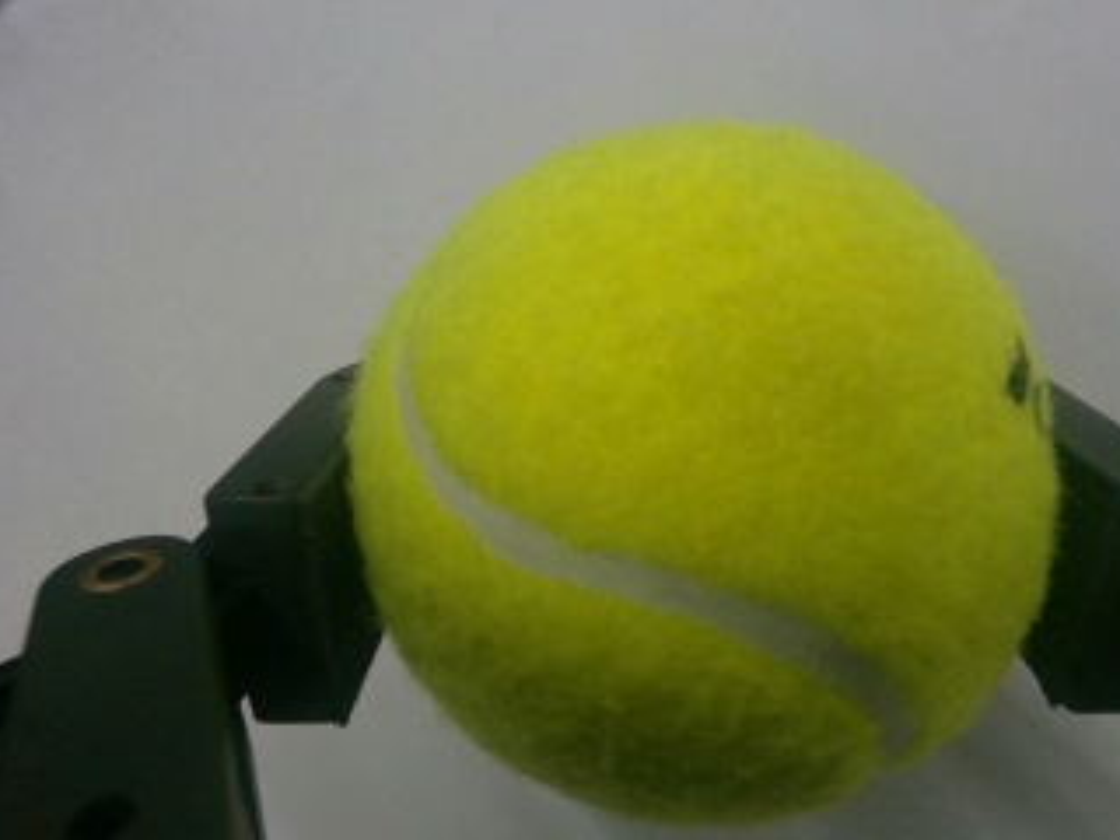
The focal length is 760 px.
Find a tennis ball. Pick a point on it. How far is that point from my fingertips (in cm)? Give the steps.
Where the fingertips would meet: at (678, 463), depth ≈ 11.2 cm
Tennis ball: at (705, 477), depth ≈ 5.5 cm
Forward = object depth - fingertip depth = 5.5 - 11.2 = -5.7 cm
Right of the fingertips ≈ -0.3 cm
Down from the fingertips ≈ -0.2 cm
Total distance = sqrt(forward^2 + right^2 + down^2) = sqrt((-5.7)^2 + (-0.3)^2 + (-0.2)^2) = 5.7 cm
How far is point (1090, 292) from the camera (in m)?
0.128
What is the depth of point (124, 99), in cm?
22.8
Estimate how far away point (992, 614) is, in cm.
6.0
